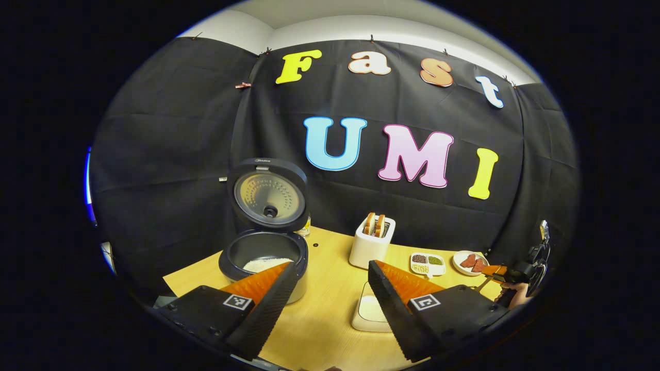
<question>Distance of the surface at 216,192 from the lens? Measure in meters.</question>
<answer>0.844 meters.</answer>
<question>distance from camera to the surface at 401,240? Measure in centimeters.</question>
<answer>77.6 centimeters.</answer>
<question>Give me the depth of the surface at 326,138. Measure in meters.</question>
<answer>0.817 meters.</answer>
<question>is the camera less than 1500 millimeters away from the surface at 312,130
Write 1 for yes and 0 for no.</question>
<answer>1</answer>
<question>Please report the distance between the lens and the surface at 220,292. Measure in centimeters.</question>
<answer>6.4 centimeters.</answer>
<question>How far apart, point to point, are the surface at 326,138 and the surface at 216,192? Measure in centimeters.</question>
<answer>75.3 centimeters.</answer>
